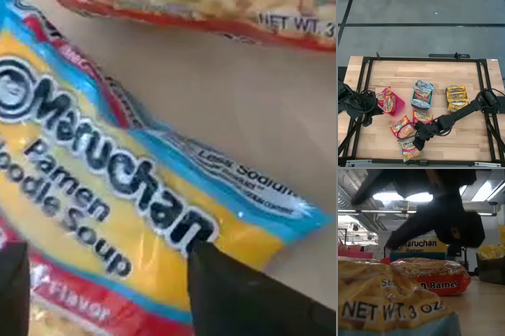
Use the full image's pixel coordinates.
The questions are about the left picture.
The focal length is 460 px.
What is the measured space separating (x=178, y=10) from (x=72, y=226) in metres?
0.073

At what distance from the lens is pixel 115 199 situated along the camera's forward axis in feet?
0.475

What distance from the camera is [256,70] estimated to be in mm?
161

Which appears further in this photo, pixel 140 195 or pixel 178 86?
pixel 178 86

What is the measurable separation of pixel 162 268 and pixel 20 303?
63mm

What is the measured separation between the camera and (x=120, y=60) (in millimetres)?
185

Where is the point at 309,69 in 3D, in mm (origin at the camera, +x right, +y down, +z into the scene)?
(42, -30, 154)

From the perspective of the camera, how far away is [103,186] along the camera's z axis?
0.146m

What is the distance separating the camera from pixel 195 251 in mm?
105

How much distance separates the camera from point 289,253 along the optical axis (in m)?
0.157

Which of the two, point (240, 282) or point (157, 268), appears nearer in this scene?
point (240, 282)

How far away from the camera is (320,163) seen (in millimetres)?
153

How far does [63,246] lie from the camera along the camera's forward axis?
151 mm

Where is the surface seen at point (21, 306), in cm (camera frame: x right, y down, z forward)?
(-2.7, 2.6, 8.3)

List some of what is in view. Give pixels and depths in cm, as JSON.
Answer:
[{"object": "blue-wrapped Maruchan noodle packet", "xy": [92, 254], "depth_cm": 14.8}]

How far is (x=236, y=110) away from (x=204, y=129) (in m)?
0.012

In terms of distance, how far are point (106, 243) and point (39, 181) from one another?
0.032 metres
